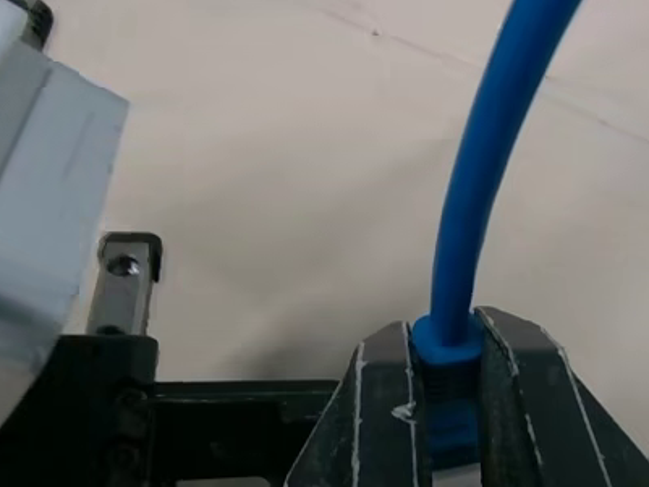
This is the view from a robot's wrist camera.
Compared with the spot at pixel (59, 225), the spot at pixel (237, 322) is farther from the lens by 10.6 centimetres.
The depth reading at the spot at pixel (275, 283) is 18.6 centimetres.
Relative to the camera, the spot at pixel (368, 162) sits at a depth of 22.5 centimetres.
